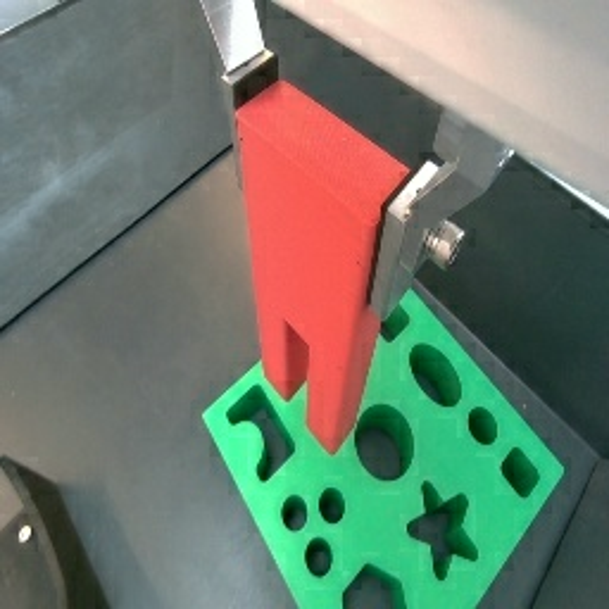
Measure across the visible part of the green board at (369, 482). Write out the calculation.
True span: about 24.1 cm
Endpoints: (265, 535), (514, 411)
Span in the image = sqrt((514 - 265)^2 + (535 - 411)^2) = 278 px
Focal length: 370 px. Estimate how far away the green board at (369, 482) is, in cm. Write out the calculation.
Distance from the camera = focal length * true span / span in the image = 370 * 24.1 / 278 = 32.1 cm
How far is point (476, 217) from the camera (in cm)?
37.6
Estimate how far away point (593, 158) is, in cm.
6.1
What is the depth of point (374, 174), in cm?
11.5
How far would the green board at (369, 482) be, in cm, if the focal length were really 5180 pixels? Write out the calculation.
Distance from the camera = focal length * true span / span in the image = 5180 * 24.1 / 278 = 449.1 cm
